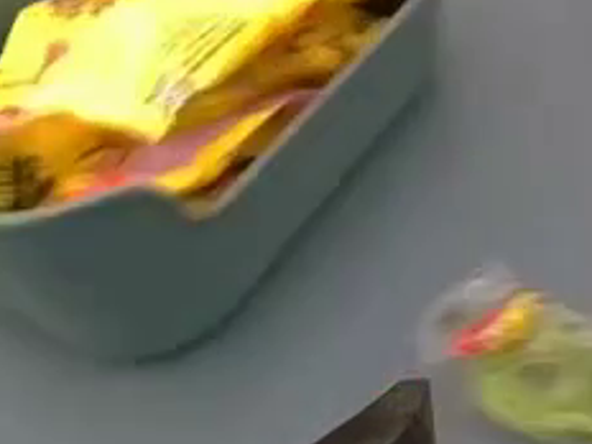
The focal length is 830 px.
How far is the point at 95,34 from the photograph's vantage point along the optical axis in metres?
0.214

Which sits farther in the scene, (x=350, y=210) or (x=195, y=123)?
(x=350, y=210)

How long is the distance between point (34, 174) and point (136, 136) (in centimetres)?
2.8

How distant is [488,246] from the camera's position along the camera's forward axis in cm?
20.2

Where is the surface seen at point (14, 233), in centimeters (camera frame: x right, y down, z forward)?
(-4.8, 0.3, 16.4)

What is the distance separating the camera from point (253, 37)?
0.625 ft

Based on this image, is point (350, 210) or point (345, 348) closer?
point (345, 348)

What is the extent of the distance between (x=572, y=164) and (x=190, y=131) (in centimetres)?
9.7

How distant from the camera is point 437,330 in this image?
7.41 inches

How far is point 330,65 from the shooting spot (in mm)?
218

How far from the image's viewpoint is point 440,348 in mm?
185

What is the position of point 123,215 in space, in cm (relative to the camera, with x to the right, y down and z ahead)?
(-3.0, -0.1, 16.4)

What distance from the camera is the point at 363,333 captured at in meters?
0.193

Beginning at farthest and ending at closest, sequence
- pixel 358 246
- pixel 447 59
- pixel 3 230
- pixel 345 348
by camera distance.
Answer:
1. pixel 447 59
2. pixel 358 246
3. pixel 345 348
4. pixel 3 230

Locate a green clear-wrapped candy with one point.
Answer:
[585,394]

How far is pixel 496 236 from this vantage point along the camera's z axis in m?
0.204

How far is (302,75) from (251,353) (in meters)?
0.071
